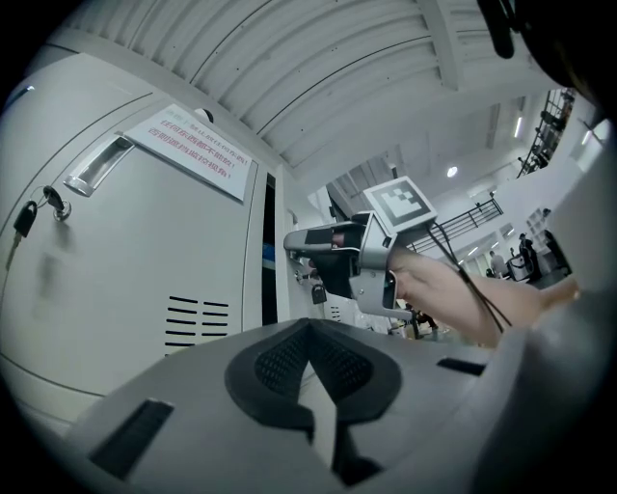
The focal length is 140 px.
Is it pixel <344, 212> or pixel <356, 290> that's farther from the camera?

pixel <344, 212>

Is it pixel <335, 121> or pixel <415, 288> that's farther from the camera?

pixel <335, 121>

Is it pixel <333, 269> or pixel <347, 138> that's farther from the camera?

pixel <347, 138>

